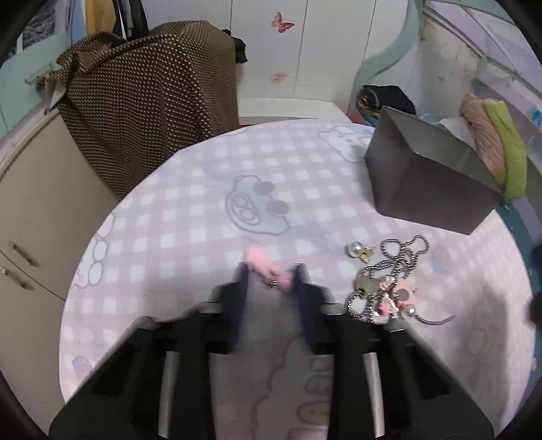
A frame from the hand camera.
Behind pixel [231, 105], at a greater camera distance, sits pixel [339, 101], by 417 millimeters.
The range from the camera to pixel [118, 230] is 141 millimeters.
Seen from the camera, pixel [164, 198] lies at a depth of 165 millimeters.
